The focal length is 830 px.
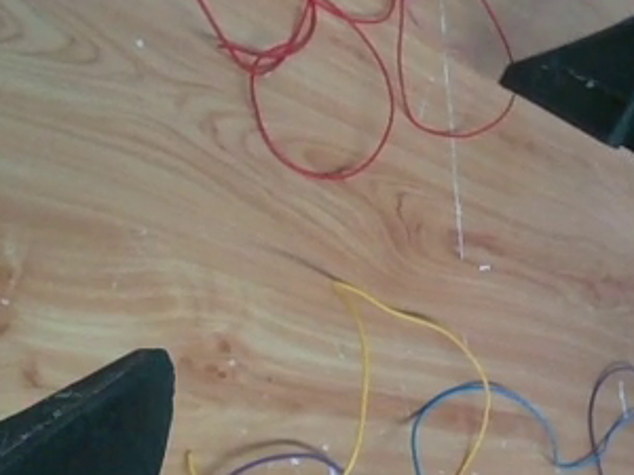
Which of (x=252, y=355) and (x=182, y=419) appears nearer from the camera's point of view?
(x=182, y=419)

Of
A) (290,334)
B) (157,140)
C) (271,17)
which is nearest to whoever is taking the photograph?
(157,140)

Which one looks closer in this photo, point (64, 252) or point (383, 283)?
point (64, 252)

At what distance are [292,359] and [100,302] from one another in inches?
3.53

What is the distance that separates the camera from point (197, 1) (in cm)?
36.9

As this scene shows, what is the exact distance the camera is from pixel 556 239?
514mm

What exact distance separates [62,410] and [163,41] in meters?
0.262

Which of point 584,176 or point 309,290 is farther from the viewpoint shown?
point 584,176

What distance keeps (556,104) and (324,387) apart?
0.635 ft

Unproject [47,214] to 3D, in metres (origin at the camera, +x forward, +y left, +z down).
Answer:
(0.306, 0.095, -0.008)

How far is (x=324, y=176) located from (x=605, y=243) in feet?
0.835

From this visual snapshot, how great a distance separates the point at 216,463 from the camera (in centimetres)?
32.7

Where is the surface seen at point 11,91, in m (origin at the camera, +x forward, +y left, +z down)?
(0.307, 0.107, -0.051)

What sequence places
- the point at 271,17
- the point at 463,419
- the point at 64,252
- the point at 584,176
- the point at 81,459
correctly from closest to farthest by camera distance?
the point at 81,459 < the point at 64,252 < the point at 271,17 < the point at 463,419 < the point at 584,176

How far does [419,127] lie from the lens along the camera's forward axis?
44.9cm

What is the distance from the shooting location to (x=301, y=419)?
1.177 feet

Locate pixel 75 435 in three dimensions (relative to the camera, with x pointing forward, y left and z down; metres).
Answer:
(0.111, 0.031, 0.026)

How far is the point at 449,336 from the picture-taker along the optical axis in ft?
1.411

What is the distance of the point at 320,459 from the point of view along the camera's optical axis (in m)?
0.359

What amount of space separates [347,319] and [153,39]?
14.9 cm

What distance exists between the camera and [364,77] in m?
0.428

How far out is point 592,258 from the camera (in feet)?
1.763

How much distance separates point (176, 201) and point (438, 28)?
0.214 m
